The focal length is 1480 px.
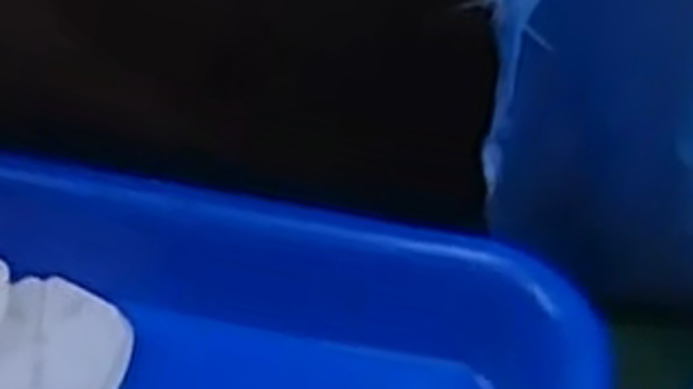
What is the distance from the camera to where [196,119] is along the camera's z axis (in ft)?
1.124

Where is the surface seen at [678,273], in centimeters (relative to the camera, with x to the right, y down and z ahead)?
(8.0, 1.9, 35.5)

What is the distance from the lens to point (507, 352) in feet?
1.077

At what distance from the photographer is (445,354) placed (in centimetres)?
33.5

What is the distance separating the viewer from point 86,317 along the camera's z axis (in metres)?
0.328

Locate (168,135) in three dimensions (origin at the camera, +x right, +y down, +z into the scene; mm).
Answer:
(-41, -14, 343)

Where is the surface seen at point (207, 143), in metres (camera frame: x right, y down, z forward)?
(-0.032, -0.012, 0.345)

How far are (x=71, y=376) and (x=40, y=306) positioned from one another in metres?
0.020

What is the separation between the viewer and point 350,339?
34.2 centimetres

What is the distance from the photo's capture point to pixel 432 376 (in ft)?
1.091

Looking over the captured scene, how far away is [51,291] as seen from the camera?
0.331 m

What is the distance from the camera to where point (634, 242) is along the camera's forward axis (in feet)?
1.139

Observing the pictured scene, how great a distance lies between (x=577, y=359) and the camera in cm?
31.1
